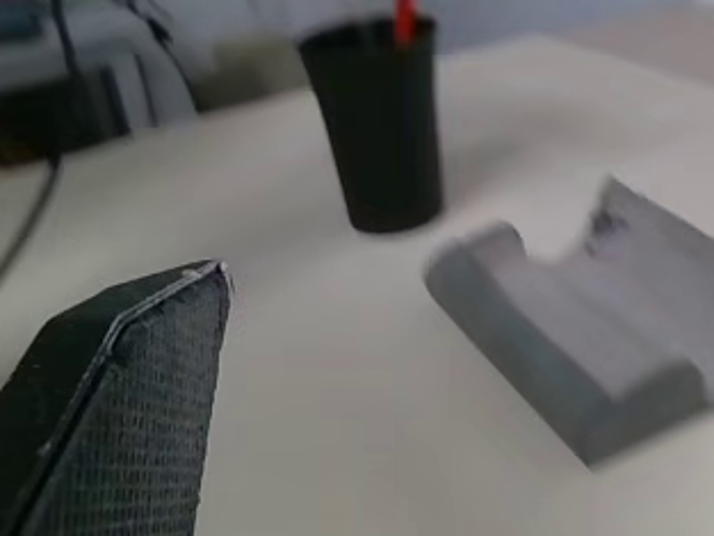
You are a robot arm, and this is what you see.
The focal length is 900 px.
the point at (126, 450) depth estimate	75 millimeters.
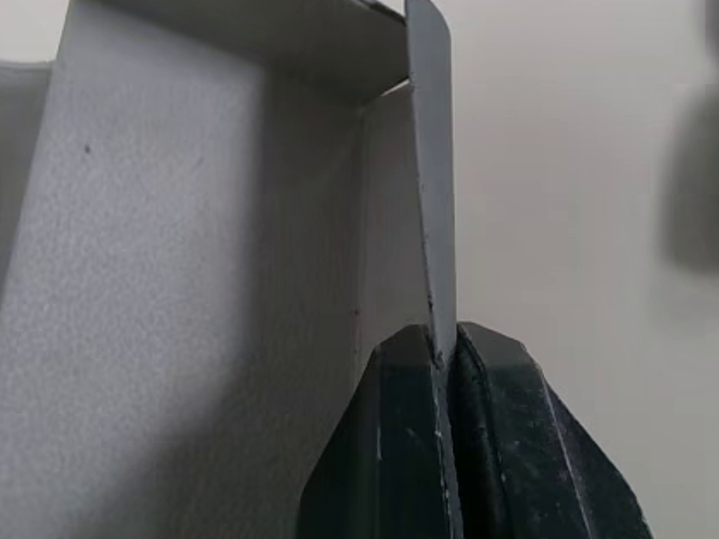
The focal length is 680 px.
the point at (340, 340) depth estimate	115 millimeters.
